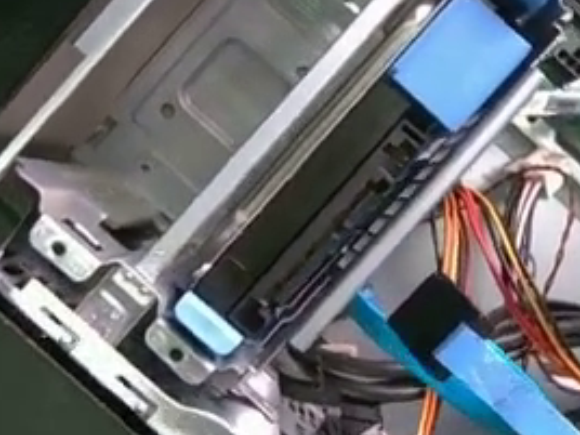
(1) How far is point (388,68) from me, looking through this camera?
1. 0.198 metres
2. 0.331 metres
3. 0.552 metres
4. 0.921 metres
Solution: 1
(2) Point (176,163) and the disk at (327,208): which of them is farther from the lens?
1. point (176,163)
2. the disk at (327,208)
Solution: 1
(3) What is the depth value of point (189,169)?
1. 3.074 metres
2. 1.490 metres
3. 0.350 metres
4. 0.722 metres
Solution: 3
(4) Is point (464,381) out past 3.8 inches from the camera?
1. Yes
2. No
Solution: 1
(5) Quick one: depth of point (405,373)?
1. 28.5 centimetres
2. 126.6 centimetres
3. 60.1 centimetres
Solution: 1
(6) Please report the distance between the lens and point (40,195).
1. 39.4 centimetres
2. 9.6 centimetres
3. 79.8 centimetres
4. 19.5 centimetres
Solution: 4
